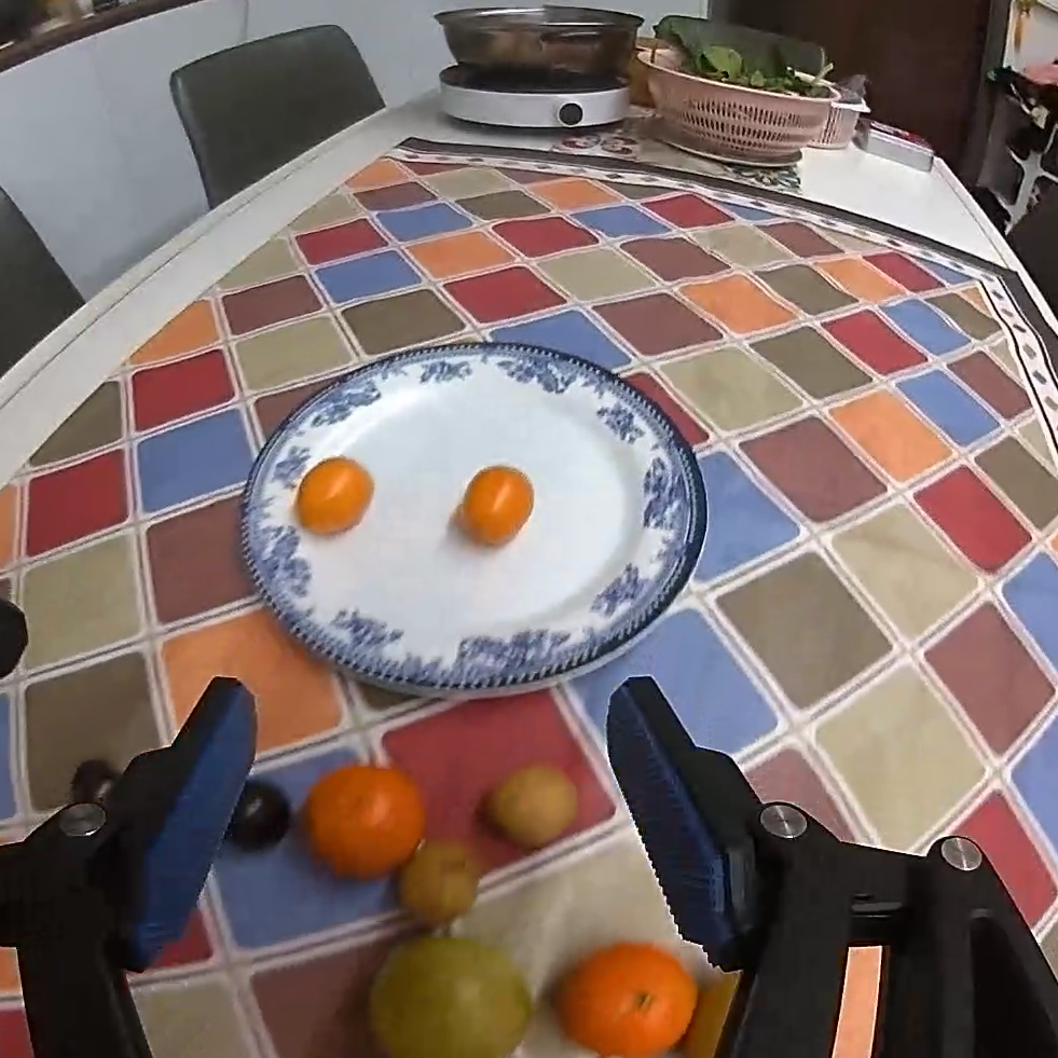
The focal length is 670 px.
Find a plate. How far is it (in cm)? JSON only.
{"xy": [636, 617], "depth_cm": 25.0}
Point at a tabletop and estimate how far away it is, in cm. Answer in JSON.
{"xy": [852, 456], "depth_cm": 31.7}
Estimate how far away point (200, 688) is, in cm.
25.9
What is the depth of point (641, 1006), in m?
0.14
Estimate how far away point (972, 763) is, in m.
0.20
